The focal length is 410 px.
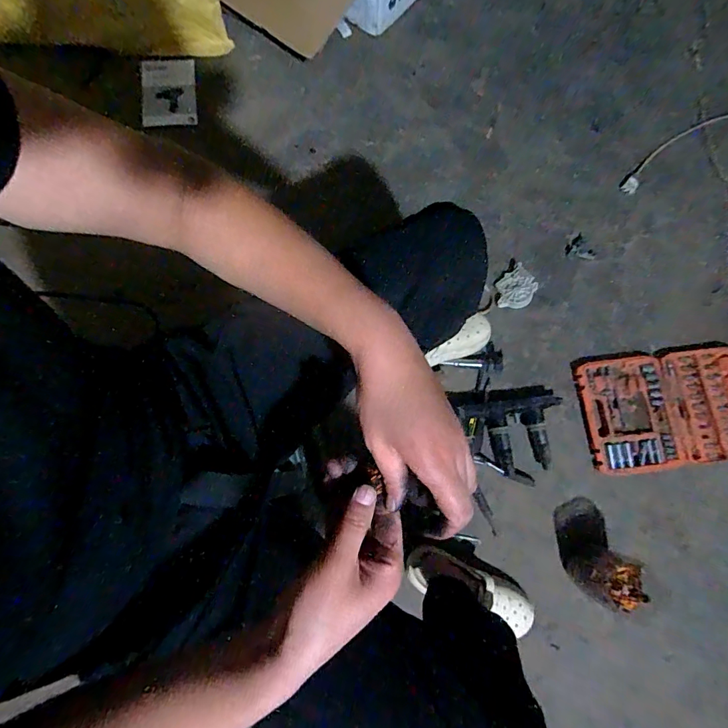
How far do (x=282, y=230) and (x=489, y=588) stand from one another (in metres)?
0.733

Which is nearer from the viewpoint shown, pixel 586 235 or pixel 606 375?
pixel 606 375

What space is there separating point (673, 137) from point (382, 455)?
52.19 inches

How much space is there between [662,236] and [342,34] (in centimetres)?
102.9

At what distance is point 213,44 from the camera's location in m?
1.110

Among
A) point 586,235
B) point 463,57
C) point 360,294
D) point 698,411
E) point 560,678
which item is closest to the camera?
point 360,294

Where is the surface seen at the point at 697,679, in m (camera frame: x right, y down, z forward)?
(0.622, 0.590, 0.771)

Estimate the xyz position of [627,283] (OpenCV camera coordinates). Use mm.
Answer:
(634, -194, 994)

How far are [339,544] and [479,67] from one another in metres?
1.347

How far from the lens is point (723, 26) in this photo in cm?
119.2

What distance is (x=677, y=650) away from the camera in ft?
2.580

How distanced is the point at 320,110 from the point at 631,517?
4.228 ft

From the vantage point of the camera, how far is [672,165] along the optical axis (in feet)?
3.586

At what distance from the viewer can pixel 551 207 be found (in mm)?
1063

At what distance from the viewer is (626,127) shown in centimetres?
109.4

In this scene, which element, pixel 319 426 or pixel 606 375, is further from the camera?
pixel 606 375

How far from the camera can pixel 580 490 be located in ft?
2.874

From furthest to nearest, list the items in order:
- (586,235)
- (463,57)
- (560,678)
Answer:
(463,57)
(586,235)
(560,678)

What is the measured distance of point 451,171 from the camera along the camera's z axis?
1061 millimetres

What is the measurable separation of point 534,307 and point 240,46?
108.9 centimetres

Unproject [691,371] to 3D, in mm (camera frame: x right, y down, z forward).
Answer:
(739, 17, 931)

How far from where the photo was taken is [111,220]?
0.282 metres
